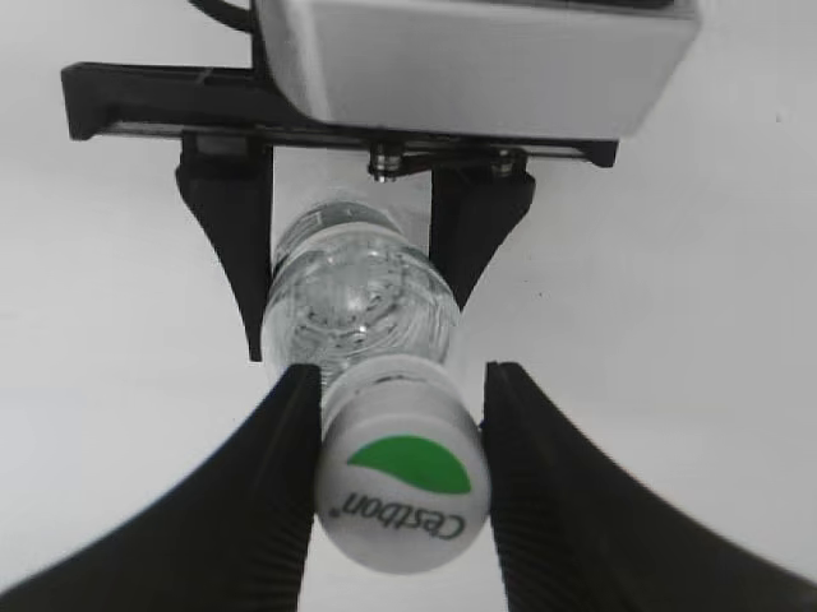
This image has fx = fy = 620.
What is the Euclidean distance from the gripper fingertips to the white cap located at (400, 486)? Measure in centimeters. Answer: About 1.9 cm from the white cap located at (400, 486).
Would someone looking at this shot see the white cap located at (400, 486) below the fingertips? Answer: Yes.
